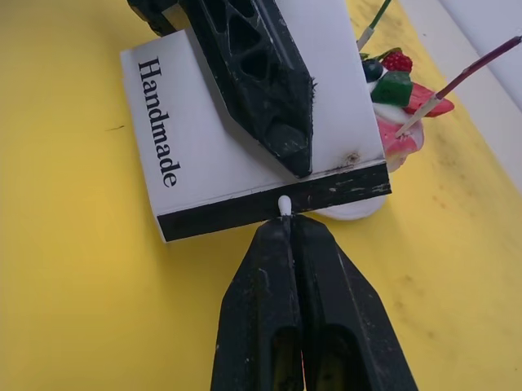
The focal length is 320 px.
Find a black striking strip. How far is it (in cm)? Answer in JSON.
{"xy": [363, 183], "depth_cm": 10.8}
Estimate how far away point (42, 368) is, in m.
0.125
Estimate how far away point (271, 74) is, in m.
0.102
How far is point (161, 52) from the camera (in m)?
0.122
